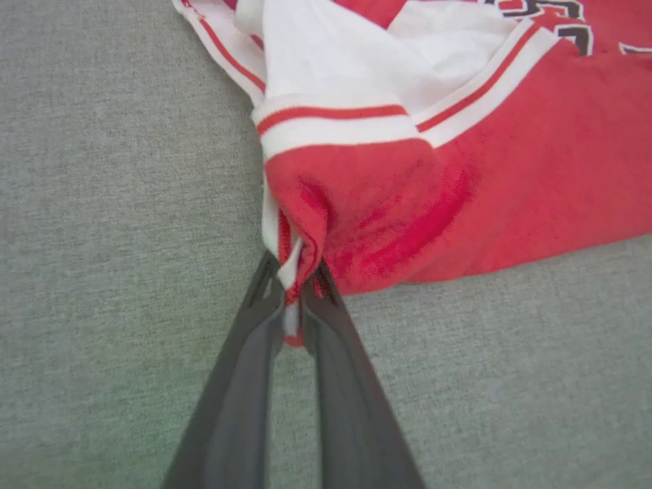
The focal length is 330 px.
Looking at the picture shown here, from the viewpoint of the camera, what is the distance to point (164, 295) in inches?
4.27

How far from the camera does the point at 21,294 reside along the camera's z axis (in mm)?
99

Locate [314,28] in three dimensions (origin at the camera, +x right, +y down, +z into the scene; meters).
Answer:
(-0.004, -0.078, 0.116)

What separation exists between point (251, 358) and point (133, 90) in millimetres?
122

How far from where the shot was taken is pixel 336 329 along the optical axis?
0.074m

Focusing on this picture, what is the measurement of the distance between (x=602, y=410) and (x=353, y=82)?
15.3 cm

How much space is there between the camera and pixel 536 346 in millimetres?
133

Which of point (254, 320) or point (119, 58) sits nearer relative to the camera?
point (254, 320)

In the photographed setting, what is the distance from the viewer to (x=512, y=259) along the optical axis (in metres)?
0.136

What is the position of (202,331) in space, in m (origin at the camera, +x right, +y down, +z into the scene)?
(-0.042, 0.030, 0.109)

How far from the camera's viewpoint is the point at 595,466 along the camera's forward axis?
130mm

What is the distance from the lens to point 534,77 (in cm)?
15.1

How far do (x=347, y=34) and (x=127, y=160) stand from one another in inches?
3.79

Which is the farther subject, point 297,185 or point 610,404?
point 610,404

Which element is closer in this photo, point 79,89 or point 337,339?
point 337,339

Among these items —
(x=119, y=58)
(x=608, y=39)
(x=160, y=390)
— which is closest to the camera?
(x=160, y=390)

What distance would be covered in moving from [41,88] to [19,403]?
12.0 cm

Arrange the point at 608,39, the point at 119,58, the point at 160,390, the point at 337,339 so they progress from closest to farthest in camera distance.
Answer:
1. the point at 337,339
2. the point at 160,390
3. the point at 119,58
4. the point at 608,39

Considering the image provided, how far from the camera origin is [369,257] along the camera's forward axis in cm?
11.8

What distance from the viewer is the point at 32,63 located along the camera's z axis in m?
0.119

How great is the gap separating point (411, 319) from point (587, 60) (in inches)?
6.02

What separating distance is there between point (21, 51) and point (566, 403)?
261mm

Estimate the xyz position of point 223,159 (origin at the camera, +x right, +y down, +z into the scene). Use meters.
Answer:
(-0.039, -0.033, 0.123)
